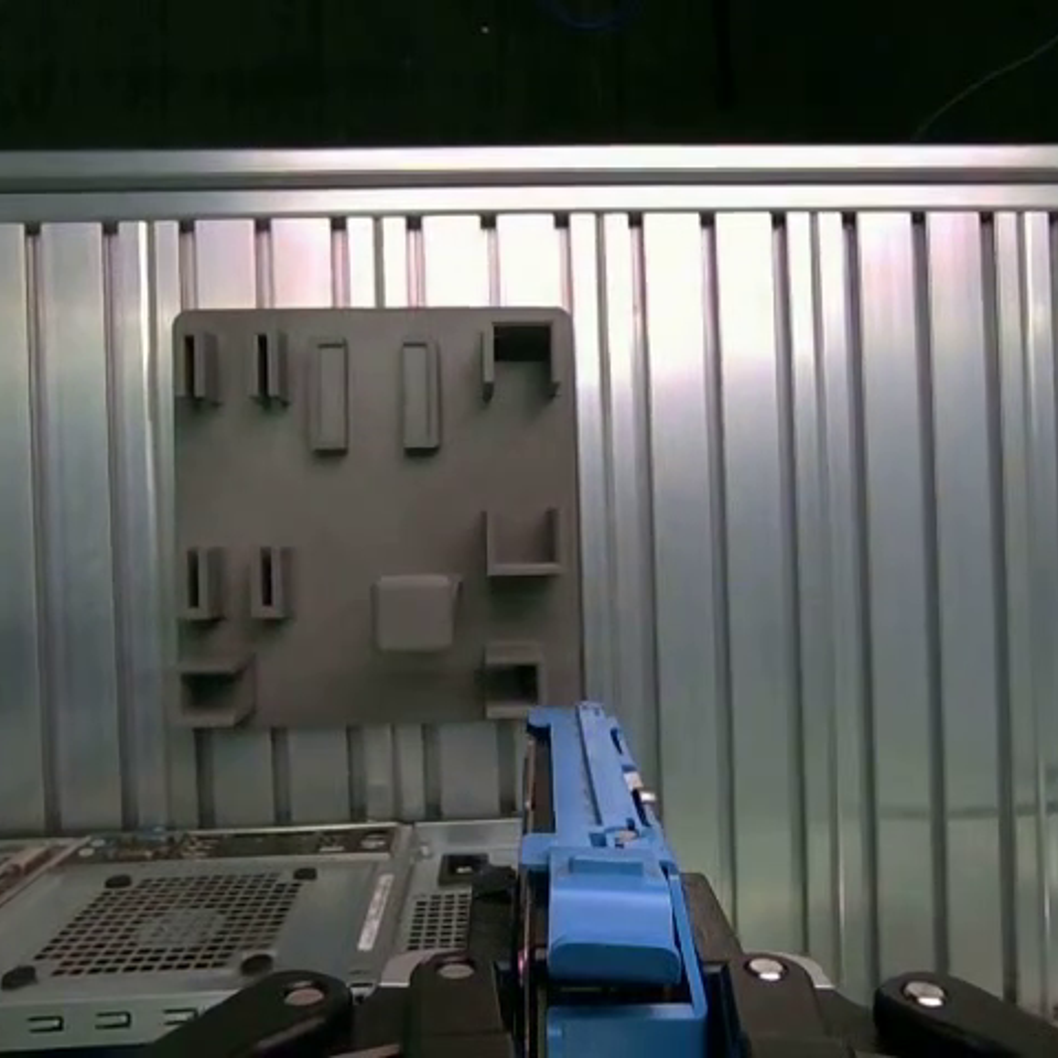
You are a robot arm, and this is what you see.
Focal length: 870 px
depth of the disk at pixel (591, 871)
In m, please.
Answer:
0.126
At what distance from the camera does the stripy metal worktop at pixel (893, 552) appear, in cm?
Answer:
48.1
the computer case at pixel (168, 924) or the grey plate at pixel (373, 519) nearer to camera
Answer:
computer case
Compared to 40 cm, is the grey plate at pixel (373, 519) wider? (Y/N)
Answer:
N
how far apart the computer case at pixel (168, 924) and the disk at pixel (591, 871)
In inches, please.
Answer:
11.1
